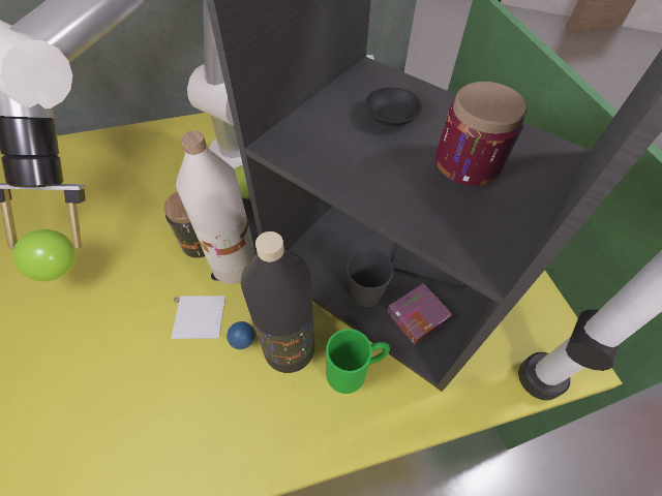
How far would I have to move to get from the ball near (240, 335) to the box near (419, 313) in a straight line? 0.302 metres
Measure how far the bowl near (393, 105) and the bottle near (215, 209) are from each other. 0.298 metres
What is the direct line distance between the spot at (110, 203) and the spot at (490, 83)? 0.787 metres
